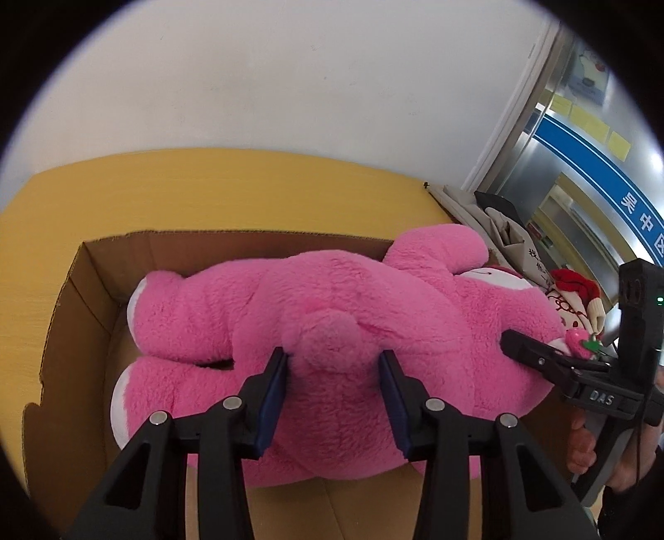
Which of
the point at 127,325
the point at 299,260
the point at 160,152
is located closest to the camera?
the point at 299,260

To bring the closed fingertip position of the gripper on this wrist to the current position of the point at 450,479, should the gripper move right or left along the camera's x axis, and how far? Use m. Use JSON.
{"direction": "right", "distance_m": 0.028}

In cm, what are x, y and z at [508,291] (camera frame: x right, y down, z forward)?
(12.3, 0.1, 14.8)

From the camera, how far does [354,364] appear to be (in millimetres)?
101

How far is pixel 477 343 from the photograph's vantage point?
141 millimetres

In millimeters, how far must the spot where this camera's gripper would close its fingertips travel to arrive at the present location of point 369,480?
109

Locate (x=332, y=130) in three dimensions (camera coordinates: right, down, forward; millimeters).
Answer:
(0, -357, 496)

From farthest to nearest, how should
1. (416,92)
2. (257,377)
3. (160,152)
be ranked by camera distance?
1. (416,92)
2. (160,152)
3. (257,377)

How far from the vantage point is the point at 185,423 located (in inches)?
2.59

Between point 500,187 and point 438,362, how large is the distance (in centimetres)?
85.7

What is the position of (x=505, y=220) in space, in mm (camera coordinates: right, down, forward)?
(380, -152, 453)

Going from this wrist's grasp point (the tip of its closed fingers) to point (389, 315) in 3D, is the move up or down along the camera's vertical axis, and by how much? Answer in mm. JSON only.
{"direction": "up", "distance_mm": 23}

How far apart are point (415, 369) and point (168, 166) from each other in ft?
1.48

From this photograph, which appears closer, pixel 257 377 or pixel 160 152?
pixel 257 377

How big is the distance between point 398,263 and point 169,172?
1.235 feet

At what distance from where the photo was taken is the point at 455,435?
5.8cm

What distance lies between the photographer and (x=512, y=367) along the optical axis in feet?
0.43

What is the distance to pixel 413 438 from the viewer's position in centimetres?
6.3

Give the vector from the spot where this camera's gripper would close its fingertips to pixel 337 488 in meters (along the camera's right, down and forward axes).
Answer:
(0.004, 0.102, 0.008)

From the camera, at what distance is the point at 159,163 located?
1.075ft

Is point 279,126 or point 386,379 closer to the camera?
point 386,379

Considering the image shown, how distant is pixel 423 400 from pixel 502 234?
0.50 metres

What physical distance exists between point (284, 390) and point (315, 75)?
551 mm

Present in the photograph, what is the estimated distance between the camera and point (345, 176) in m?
0.45

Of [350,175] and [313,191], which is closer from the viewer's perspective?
[313,191]

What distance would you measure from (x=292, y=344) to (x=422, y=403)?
56 mm

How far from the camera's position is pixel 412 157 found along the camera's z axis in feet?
1.95
